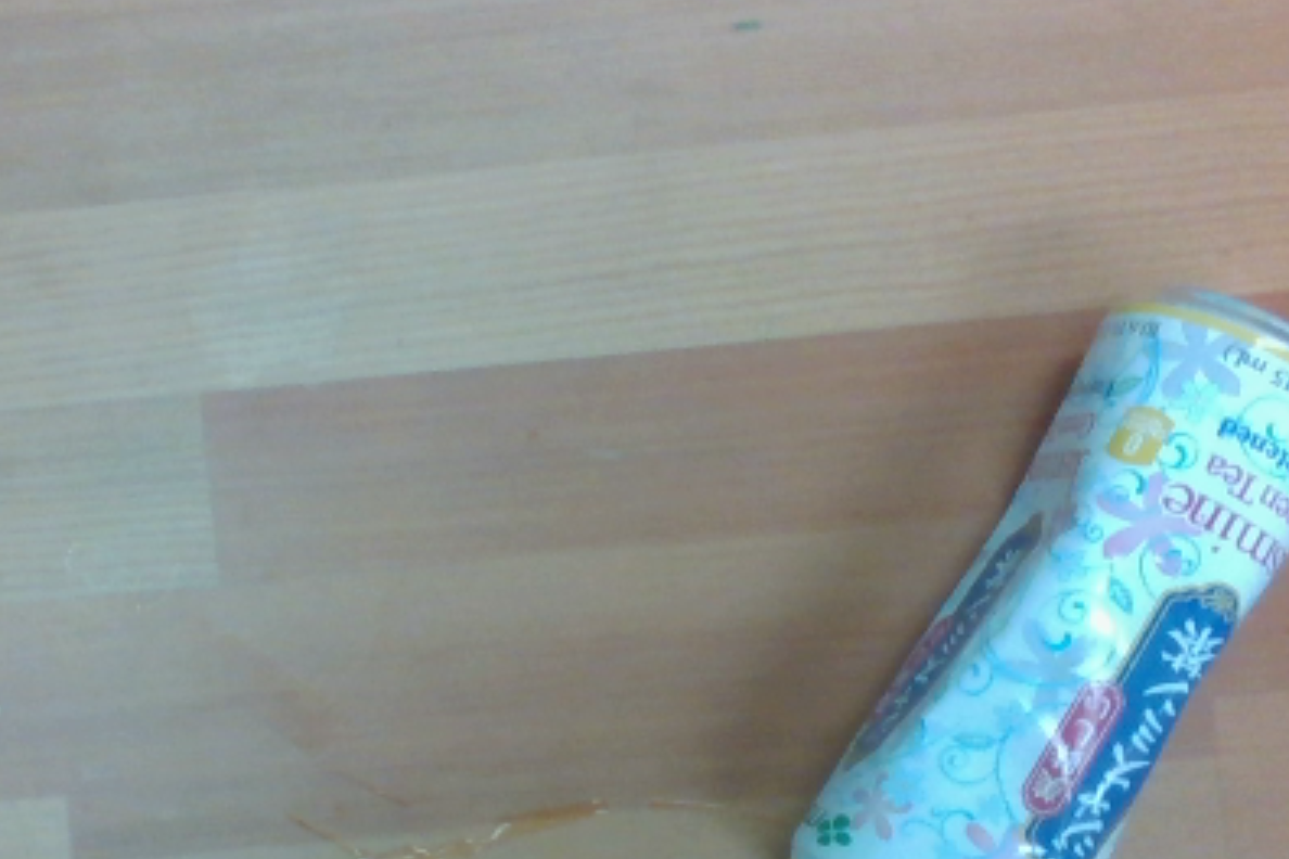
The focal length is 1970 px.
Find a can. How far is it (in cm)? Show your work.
Pixel: (958, 837)
Endpoints: (965, 579), (1183, 708)
Apparent size = √((1183 − 965)² + (708 − 579)²) = 253 px
Physical size ≈ 4.9 cm
Depth = focal length × physical size ÷ apparent size = 1970 × 4.9 ÷ 253 = 38.2 cm
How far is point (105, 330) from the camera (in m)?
0.431
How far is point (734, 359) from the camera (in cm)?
42.4
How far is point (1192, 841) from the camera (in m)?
0.419
